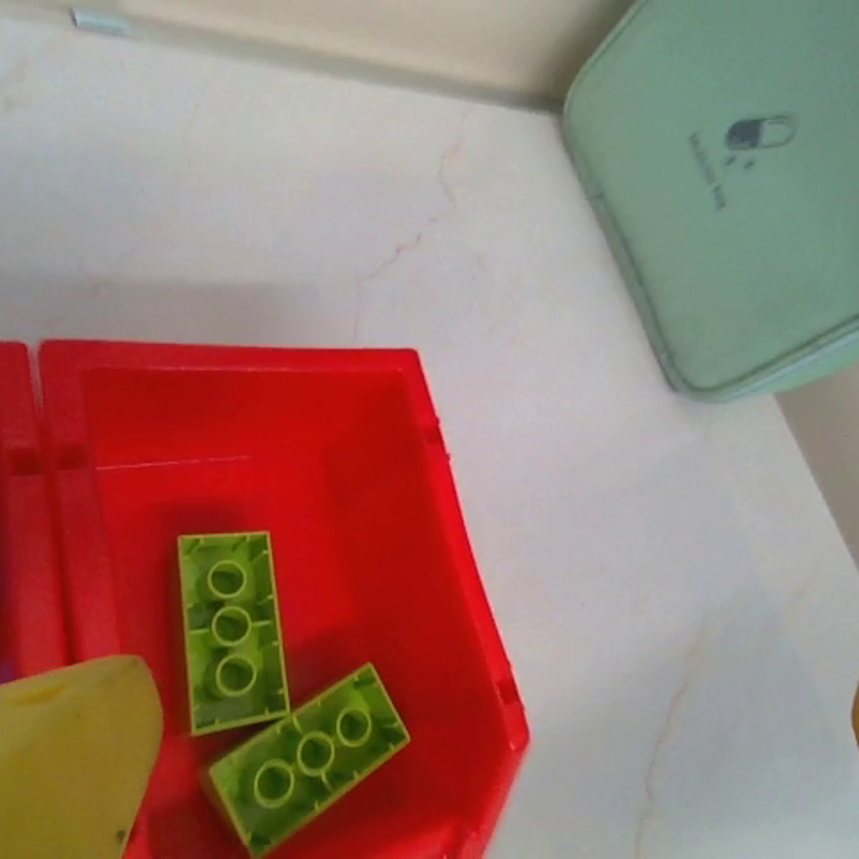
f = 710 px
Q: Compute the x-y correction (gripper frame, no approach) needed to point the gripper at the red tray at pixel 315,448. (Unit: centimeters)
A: 8 cm left, 6 cm down
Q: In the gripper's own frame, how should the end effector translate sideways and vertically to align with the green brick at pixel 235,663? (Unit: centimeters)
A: 9 cm left, 10 cm down
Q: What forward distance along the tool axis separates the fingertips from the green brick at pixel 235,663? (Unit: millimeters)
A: 109 mm
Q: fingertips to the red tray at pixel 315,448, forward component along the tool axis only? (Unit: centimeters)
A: 19 cm
